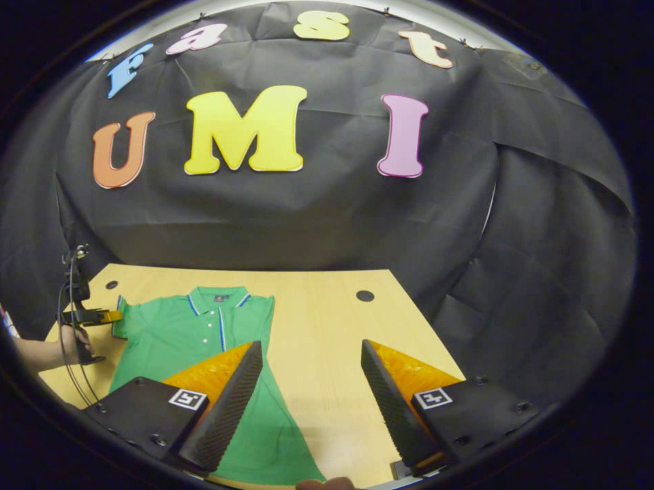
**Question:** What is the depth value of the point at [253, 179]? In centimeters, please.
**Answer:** The camera is 56.6 centimeters from the point at [253, 179].

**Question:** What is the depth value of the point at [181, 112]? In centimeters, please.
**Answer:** The camera is 42.6 centimeters from the point at [181, 112].

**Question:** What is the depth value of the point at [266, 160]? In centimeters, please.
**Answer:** The camera is 55.0 centimeters from the point at [266, 160].

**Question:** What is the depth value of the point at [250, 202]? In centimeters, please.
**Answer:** The camera is 59.2 centimeters from the point at [250, 202].

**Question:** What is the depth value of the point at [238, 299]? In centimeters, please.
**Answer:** The camera is 54.1 centimeters from the point at [238, 299].

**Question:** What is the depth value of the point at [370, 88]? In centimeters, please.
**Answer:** The camera is 48.9 centimeters from the point at [370, 88].

